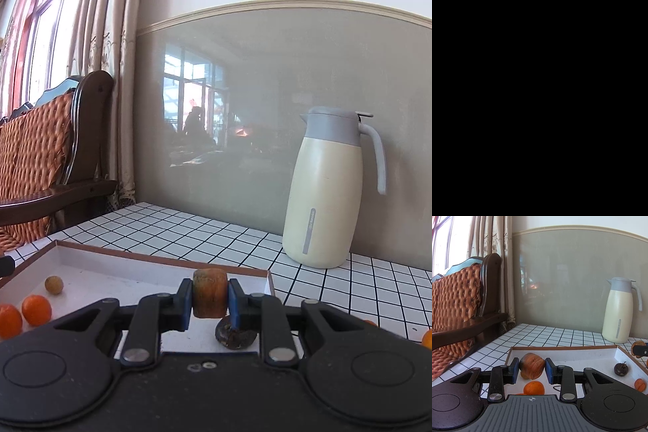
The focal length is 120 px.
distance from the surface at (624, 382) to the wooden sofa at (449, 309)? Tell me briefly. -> approx 34.6 inches
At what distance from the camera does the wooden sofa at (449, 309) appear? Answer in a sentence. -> Its depth is about 23.8 inches.
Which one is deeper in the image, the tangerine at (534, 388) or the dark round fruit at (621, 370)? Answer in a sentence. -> The farther one is the dark round fruit.
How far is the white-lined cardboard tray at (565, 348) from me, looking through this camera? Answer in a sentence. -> Its depth is about 13.0 inches.
